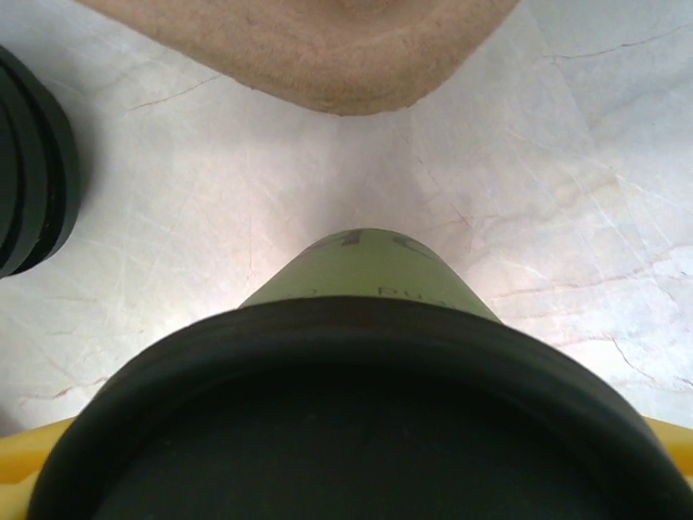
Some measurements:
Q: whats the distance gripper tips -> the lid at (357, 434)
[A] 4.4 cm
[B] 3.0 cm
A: [A]
